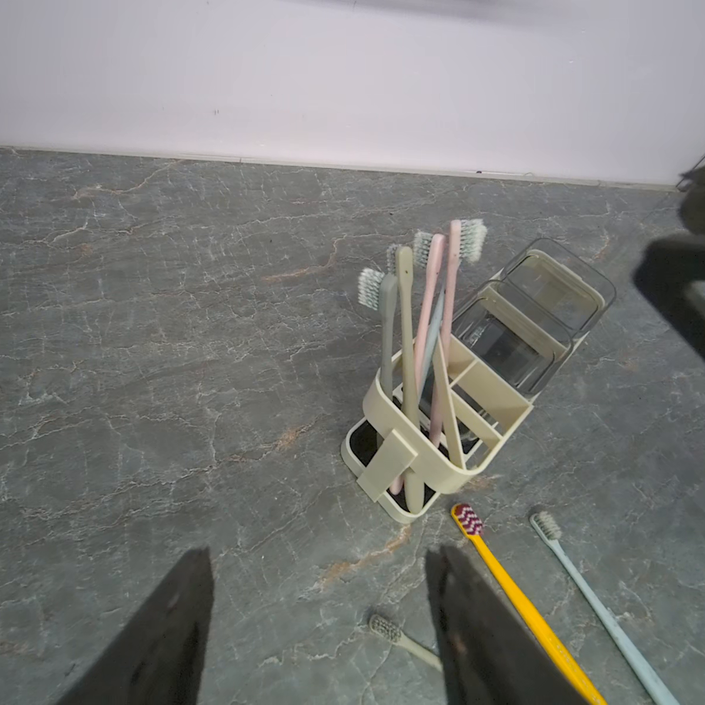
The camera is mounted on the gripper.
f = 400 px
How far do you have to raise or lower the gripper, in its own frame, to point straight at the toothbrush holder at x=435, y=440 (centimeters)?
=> Go 7.1cm down.
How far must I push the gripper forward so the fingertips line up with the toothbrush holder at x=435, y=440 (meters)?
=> Close to 0.132m.
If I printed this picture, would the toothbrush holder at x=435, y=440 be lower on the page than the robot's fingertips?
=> No.
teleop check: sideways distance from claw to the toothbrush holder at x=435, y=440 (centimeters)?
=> 7.5cm to the right.
